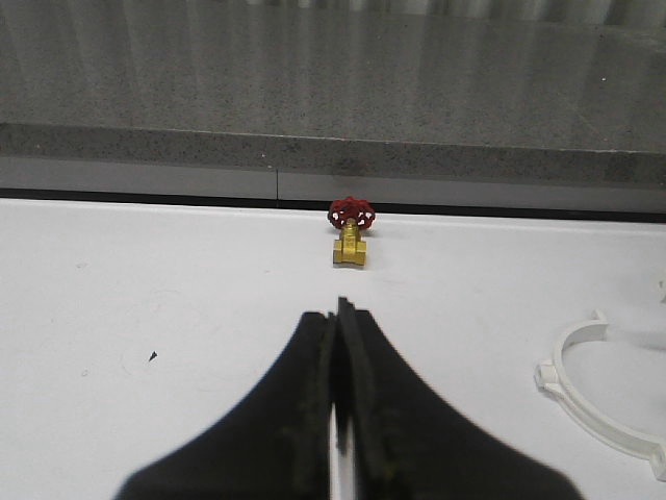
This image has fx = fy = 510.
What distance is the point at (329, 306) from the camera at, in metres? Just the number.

0.484

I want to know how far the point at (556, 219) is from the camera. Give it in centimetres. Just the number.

62.5

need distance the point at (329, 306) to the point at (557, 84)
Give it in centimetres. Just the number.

48.3

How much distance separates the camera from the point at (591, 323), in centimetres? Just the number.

45.3

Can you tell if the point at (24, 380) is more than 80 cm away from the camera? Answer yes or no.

No

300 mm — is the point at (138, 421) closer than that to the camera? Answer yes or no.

No

